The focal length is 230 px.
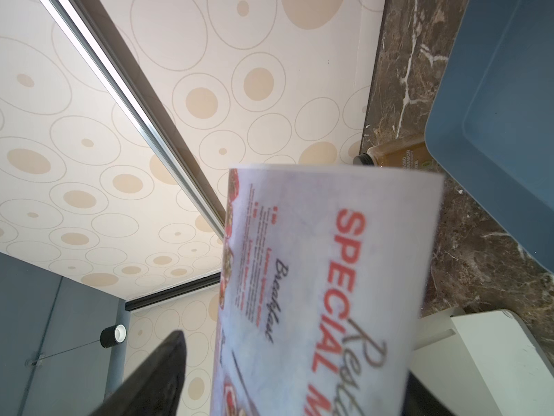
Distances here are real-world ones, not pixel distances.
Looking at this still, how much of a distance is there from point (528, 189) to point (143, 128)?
0.511 metres

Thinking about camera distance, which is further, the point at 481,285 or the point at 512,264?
the point at 481,285

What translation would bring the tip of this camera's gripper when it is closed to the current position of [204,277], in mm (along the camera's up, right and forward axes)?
(-216, -301, 860)

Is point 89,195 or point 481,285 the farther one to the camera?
point 89,195

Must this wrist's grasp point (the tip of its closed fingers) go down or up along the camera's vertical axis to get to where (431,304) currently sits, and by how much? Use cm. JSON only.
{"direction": "down", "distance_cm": 12.0}

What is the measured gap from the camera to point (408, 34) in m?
0.322

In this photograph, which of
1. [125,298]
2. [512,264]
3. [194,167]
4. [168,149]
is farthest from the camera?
[125,298]

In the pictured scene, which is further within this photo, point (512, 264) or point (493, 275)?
point (493, 275)

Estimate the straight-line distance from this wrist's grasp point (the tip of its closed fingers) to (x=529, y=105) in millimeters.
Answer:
279

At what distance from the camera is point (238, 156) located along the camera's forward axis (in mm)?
551

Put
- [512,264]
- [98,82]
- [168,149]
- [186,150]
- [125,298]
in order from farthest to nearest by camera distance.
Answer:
1. [125,298]
2. [186,150]
3. [168,149]
4. [98,82]
5. [512,264]

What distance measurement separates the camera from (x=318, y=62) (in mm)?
433

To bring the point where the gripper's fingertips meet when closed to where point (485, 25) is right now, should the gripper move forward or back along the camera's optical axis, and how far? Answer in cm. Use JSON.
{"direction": "forward", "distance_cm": 10.8}

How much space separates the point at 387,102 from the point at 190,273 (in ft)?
2.745

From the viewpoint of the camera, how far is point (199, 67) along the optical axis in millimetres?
387

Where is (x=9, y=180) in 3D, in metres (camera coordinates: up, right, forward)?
(0.049, -0.515, 0.433)

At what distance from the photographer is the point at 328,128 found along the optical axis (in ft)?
1.817

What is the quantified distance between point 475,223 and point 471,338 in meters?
0.155

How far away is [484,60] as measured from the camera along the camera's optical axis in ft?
0.738

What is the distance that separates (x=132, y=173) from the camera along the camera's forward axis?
49.2 cm

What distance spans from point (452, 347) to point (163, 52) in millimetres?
591

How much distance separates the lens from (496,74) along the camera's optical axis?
8.83 inches

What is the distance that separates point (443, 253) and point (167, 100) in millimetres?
525

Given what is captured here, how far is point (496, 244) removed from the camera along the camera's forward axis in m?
0.279

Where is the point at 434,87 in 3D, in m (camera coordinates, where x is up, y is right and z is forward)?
(0.145, 0.203, 0.303)

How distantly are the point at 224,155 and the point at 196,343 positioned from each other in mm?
688

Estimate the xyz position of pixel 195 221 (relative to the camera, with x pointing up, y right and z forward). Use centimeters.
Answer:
(-3.5, -23.9, 67.2)
